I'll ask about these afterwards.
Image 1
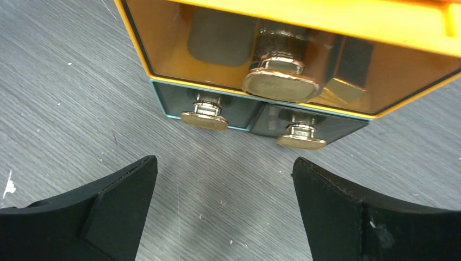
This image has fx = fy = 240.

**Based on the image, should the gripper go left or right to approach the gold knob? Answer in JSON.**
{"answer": "right"}

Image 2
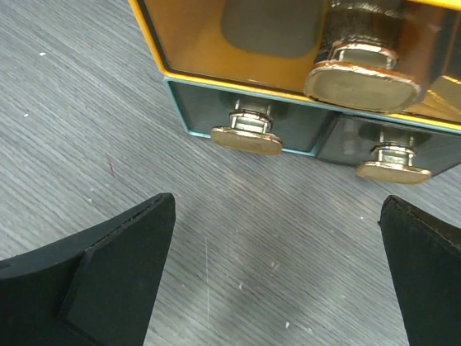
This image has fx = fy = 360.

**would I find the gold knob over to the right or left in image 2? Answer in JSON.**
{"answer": "right"}

